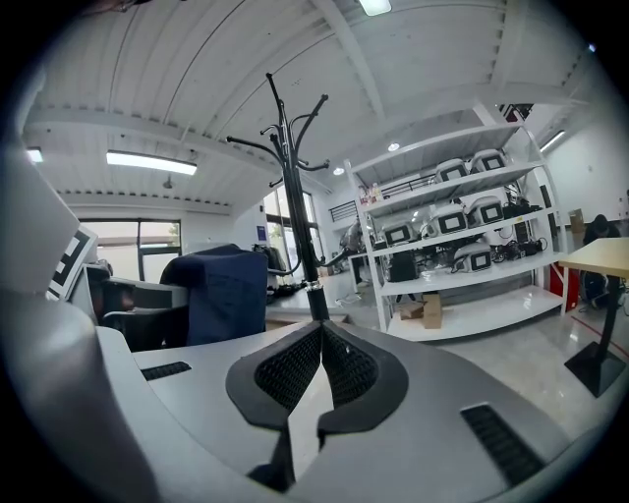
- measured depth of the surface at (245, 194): 9 feet
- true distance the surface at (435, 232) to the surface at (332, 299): 6 feet
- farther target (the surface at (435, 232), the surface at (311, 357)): The surface at (435, 232)
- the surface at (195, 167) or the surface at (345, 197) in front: The surface at (195, 167)
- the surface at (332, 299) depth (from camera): 8 feet
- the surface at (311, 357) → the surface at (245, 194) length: 11 feet
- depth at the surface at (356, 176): 4 feet
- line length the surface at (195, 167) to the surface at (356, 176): 6 feet
